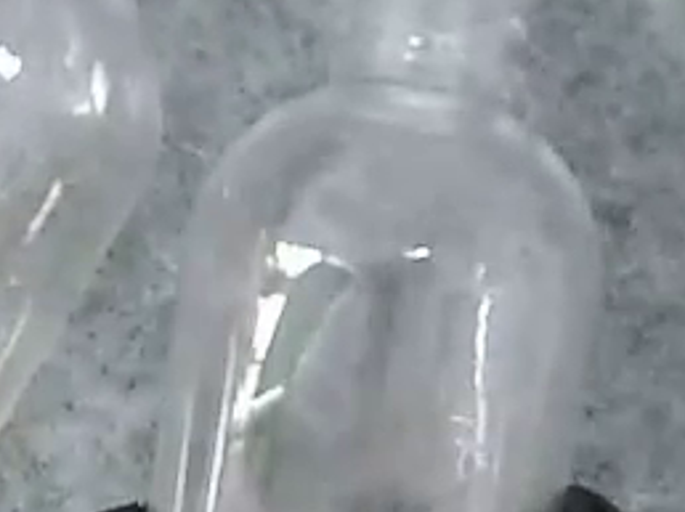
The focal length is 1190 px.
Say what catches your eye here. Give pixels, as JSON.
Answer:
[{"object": "bottle", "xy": [378, 242]}]

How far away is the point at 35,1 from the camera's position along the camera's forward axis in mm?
138

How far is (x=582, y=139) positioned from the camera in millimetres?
137

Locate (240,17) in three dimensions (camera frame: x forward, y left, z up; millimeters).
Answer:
(140, 12, 27)

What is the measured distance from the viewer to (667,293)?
13.7cm

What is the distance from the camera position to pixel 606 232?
0.137 m

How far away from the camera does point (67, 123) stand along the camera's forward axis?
0.137 metres

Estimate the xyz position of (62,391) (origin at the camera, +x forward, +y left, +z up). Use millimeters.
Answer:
(139, 33, -16)

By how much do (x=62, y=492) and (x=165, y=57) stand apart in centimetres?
5.2

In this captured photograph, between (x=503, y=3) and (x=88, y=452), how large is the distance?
0.229 feet

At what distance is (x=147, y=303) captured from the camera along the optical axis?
0.454 ft

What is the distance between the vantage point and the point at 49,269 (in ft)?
0.454

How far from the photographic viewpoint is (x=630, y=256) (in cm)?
13.6
